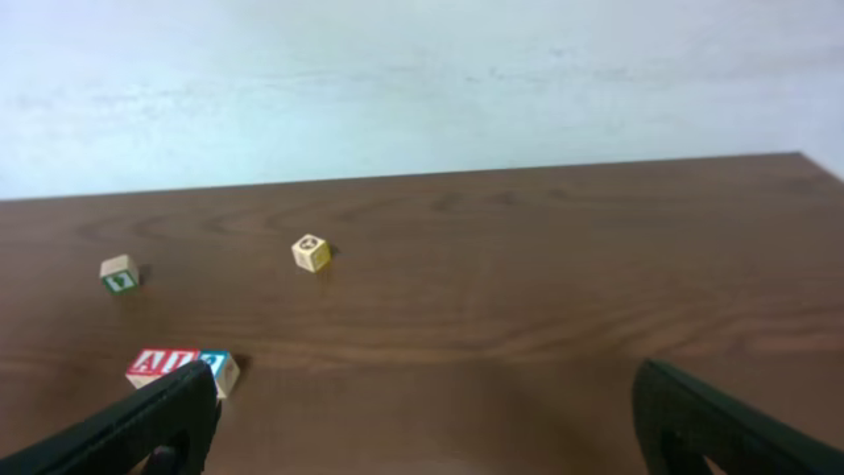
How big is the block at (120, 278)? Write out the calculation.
Physical size ≈ 4.1 cm
Endpoints: (113, 259), (125, 291)
Size in pixels = √((125 - 113)² + (291 - 259)²) = 34 px
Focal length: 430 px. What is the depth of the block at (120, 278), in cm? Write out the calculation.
Depth = focal length · physical size / size in pixels = 430 · 4.1 / 34 = 51.9 cm
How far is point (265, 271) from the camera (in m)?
0.524
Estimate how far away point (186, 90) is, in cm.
63.6
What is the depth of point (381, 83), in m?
0.620
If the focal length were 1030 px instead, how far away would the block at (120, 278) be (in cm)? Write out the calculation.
Depth = focal length · physical size / size in pixels = 1030 · 4.1 / 34 = 124.2 cm
